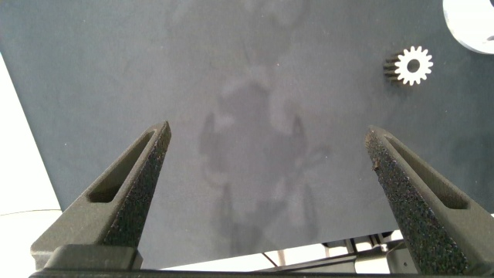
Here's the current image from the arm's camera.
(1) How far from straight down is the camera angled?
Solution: ~13 degrees
